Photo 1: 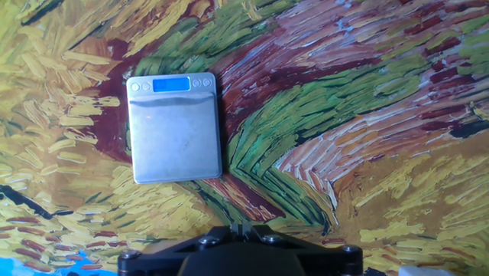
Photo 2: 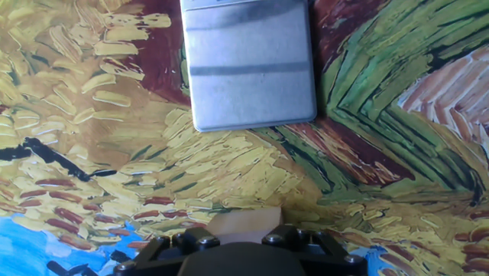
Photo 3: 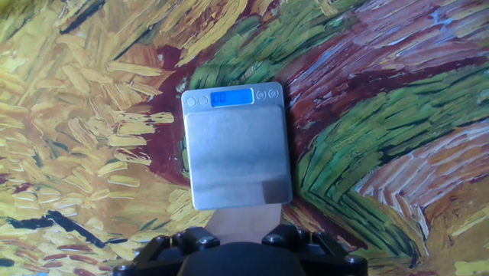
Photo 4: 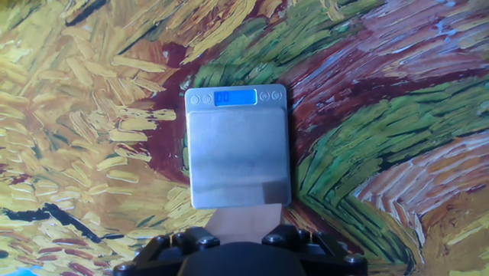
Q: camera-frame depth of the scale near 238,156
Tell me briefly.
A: Maybe 342 mm.
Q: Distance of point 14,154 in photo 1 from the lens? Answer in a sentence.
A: The depth is 403 mm.
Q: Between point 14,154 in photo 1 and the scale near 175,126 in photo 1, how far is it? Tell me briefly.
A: Just about 191 mm.
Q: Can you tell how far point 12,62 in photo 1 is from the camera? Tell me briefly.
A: 403 mm from the camera.
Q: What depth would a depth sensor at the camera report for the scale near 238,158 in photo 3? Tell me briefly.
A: 341 mm or so.
